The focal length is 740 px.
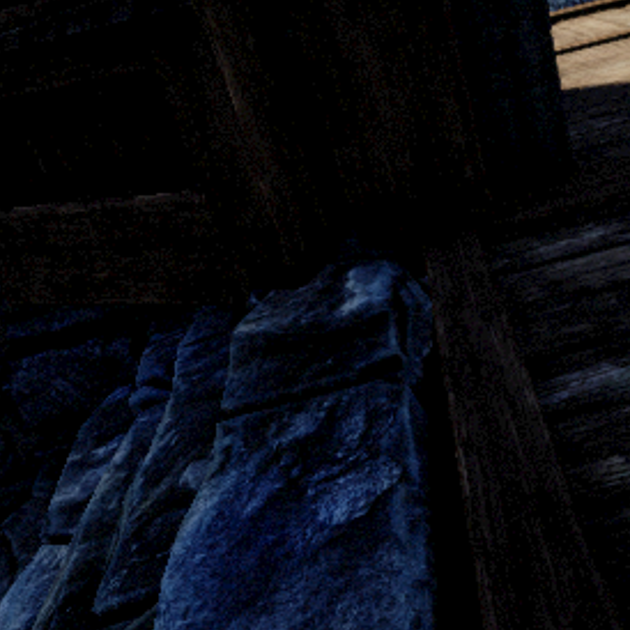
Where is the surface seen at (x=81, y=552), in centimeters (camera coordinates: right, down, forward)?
(-55, 59, 204)

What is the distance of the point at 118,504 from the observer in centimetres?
217

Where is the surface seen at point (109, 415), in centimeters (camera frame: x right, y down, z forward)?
(-70, 35, 290)

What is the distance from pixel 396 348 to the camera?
1.70 meters

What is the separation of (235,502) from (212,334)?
1.02 metres

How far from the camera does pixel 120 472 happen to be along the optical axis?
2295 mm

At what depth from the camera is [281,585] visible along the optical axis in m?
1.22

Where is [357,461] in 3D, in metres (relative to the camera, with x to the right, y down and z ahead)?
(0.09, 0.27, 1.41)

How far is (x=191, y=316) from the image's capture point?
2.95 meters

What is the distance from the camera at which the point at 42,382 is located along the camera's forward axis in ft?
10.1

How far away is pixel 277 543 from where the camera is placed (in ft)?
4.27

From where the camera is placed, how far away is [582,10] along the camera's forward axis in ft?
23.6

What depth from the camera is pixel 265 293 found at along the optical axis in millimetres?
2171
